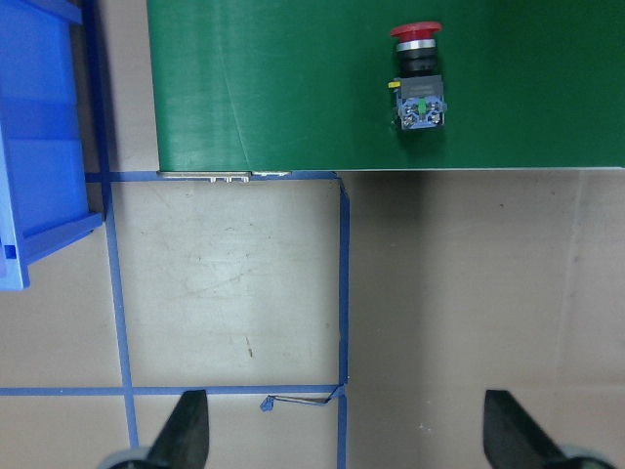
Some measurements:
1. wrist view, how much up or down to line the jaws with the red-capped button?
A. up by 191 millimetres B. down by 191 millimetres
A.
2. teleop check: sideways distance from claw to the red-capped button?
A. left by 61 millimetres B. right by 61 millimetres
B.
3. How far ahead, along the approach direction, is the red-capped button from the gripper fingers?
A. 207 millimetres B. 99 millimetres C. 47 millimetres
A.
